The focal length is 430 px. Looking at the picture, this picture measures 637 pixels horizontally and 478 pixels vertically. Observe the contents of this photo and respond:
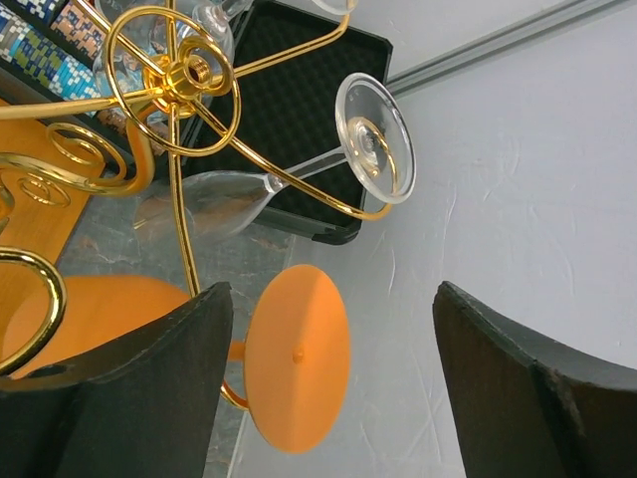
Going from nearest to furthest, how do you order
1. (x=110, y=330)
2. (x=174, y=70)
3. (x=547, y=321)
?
(x=174, y=70)
(x=110, y=330)
(x=547, y=321)

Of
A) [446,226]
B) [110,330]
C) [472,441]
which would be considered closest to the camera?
[472,441]

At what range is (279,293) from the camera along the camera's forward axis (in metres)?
0.173

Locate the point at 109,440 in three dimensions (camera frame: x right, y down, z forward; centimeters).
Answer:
(-3.3, 3.2, 7.0)

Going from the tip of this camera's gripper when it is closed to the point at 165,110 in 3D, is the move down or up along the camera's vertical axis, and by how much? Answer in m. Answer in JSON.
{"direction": "up", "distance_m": 0.066}

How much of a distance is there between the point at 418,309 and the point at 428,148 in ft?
0.844

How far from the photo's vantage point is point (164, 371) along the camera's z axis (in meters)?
0.091

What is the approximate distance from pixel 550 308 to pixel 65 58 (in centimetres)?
50.9

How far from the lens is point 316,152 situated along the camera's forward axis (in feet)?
1.732

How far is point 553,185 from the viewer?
1.574ft

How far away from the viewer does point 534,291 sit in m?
0.435

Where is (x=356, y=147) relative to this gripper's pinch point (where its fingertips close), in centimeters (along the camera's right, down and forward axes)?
(1.4, -6.2, 6.3)

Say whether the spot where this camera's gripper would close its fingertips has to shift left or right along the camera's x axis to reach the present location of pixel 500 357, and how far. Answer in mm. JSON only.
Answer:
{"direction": "right", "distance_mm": 33}

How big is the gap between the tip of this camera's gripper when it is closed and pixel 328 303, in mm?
42

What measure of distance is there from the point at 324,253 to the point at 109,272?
31.3cm

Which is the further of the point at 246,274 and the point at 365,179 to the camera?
the point at 246,274

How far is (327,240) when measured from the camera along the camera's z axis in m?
0.499

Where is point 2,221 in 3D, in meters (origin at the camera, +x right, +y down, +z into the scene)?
(-0.265, -0.015, 0.370)

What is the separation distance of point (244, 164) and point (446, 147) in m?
0.296

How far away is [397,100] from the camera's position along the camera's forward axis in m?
0.747

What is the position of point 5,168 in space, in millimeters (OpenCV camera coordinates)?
(-191, -43, 269)

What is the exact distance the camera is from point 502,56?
632 millimetres

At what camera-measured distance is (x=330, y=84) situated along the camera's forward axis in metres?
0.585

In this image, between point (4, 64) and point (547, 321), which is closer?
point (4, 64)

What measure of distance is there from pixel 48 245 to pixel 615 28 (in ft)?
2.268

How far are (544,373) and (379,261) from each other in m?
0.524
